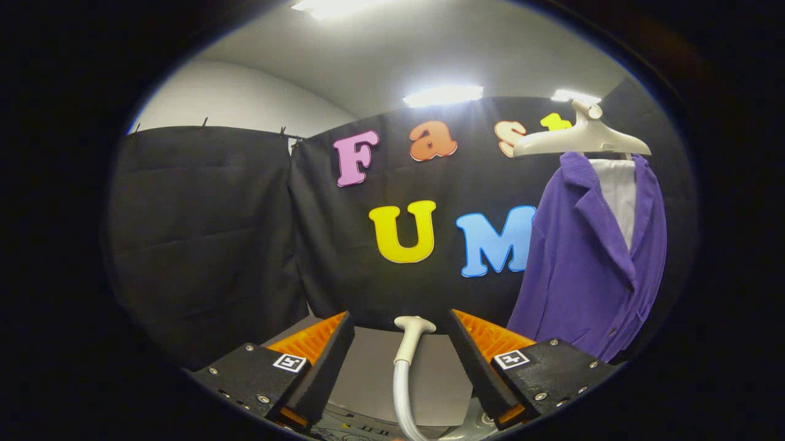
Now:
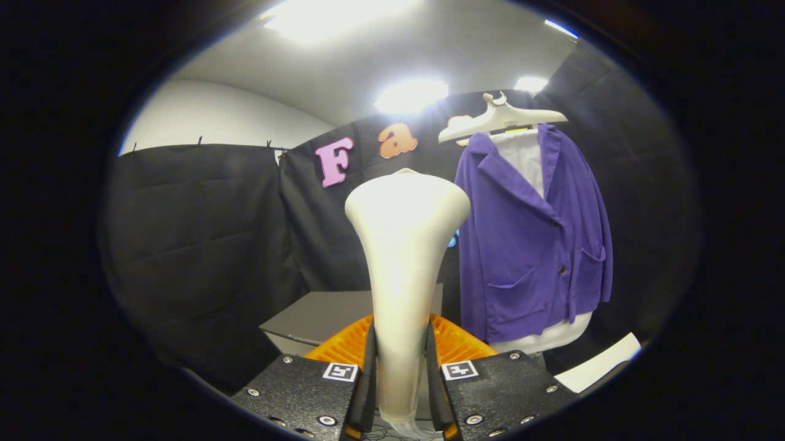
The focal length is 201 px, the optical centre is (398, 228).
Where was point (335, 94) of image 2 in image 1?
[363, 84]
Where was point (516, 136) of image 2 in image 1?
[616, 166]
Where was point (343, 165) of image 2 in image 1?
[364, 163]
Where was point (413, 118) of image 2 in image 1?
[453, 117]
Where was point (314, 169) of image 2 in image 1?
[330, 164]
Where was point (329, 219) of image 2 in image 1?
[341, 224]
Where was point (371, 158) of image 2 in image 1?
[398, 159]
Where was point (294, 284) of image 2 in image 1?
[293, 292]
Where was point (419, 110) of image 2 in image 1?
[459, 109]
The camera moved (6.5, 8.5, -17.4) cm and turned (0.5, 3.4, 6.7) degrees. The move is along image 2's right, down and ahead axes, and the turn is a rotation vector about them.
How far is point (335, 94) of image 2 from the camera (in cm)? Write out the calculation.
Same point in image 1: (363, 84)
Lens distortion: too large to triangulate
Depth by eye ≈ 191.9 cm
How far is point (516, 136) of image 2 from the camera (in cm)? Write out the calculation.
Same point in image 1: (616, 166)
Lens distortion: too large to triangulate
Depth by eye ≈ 36.8 cm
